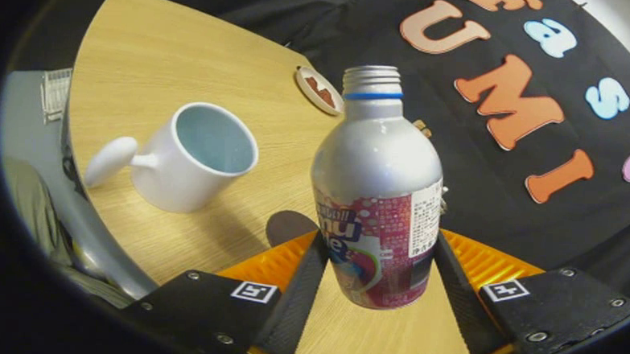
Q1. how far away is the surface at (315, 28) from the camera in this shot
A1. Depth: 0.976 metres.

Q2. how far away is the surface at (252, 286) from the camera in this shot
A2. Depth: 0.090 metres.

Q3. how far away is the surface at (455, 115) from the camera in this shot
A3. Depth: 0.776 metres.

